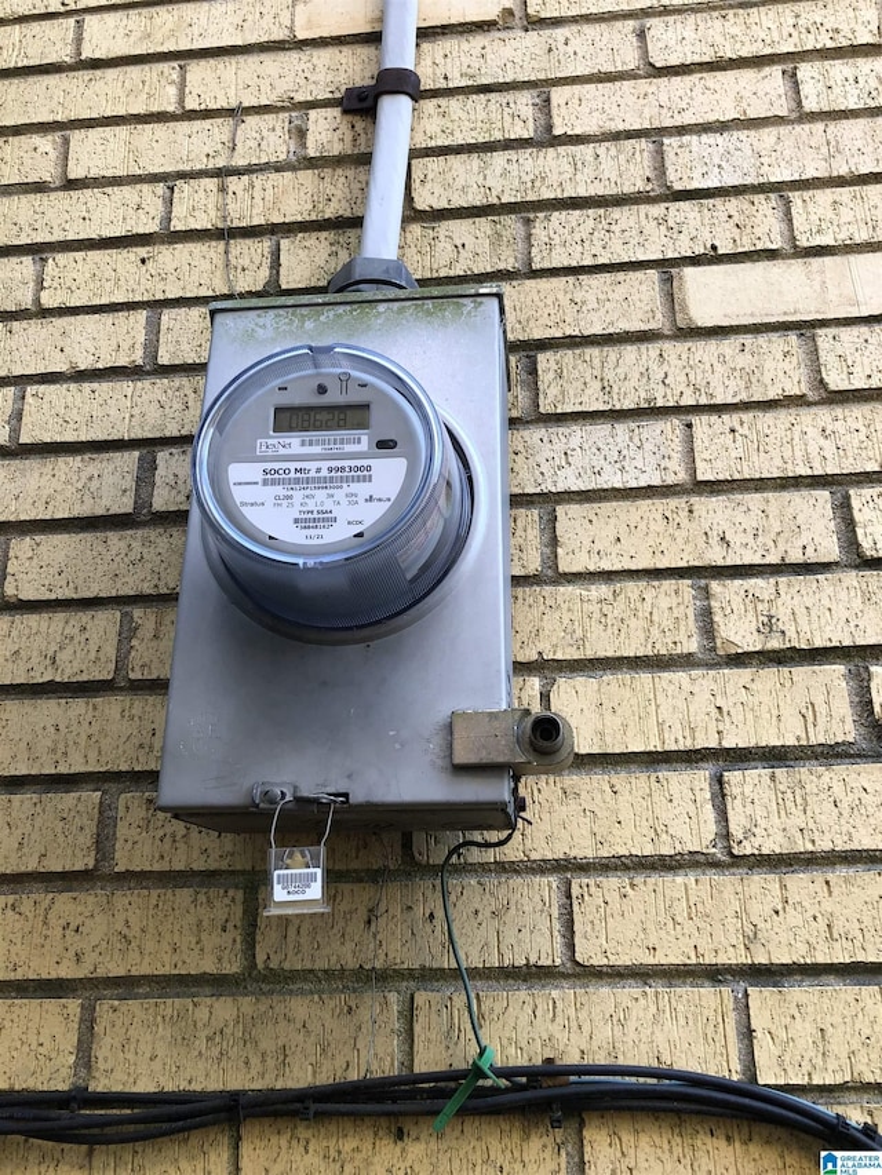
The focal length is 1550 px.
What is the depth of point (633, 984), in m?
1.017
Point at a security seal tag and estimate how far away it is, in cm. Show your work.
Pixel: (296, 880)
Edge pixels: (292, 912), (302, 847)
Size in pixels = sqrt((302 - 292)**2 + (912 - 847)**2) = 66 px
Physical size ~ 3.9 cm
Depth = focal length * physical size / size in pixels = 1550 * 3.9 / 66 = 91.6 cm
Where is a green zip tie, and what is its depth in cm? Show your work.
Pixel: (469, 1086)
Edge pixels: (434, 1131), (492, 1050)
Size in pixels = sqrt((492 - 434)**2 + (1131 - 1050)**2) = 100 px
Physical size ~ 6.2 cm
Depth = focal length * physical size / size in pixels = 1550 * 6.2 / 100 = 96.1 cm
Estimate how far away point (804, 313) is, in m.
1.156
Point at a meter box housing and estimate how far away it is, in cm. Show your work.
Pixel: (345, 564)
Edge pixels: (308, 824), (374, 295)
Size in pixels = sqrt((374 - 308)**2 + (824 - 295)**2) = 533 px
Physical size ~ 33.0 cm
Depth = focal length * physical size / size in pixels = 1550 * 33.0 / 533 = 96.0 cm
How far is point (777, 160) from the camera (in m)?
1.201
